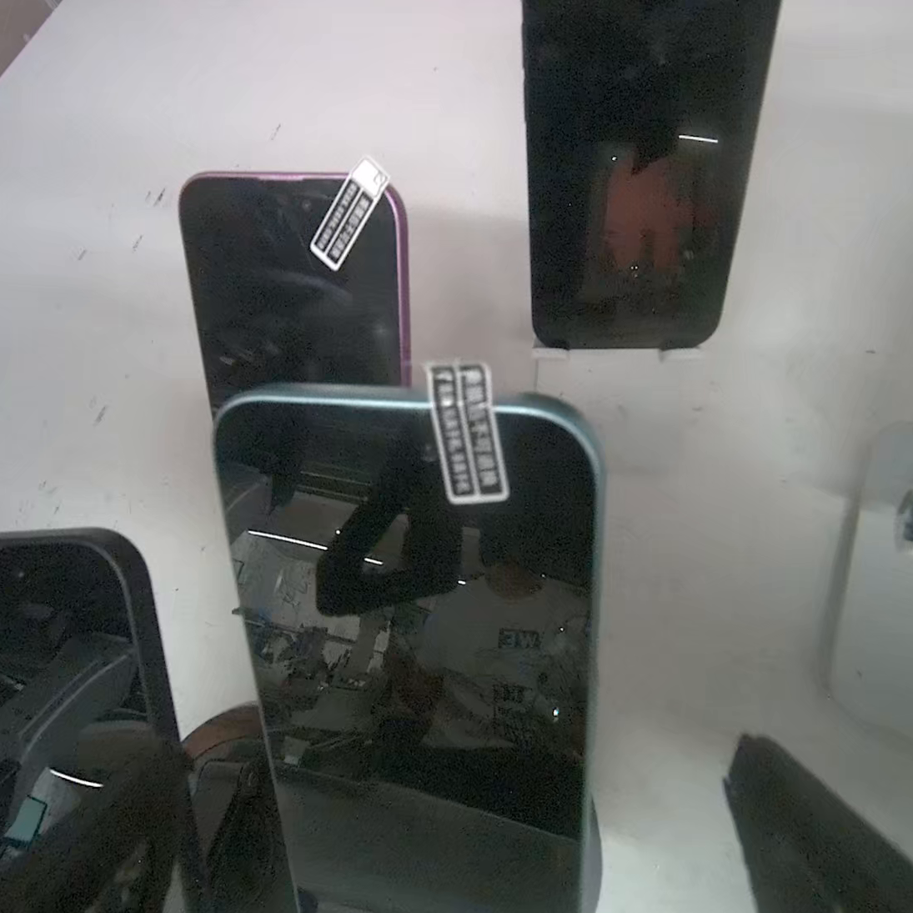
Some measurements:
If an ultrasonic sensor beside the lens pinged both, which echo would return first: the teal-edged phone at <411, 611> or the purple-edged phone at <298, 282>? The teal-edged phone.
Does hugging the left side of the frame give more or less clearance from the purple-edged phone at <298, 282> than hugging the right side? Less.
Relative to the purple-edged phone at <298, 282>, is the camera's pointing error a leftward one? No.
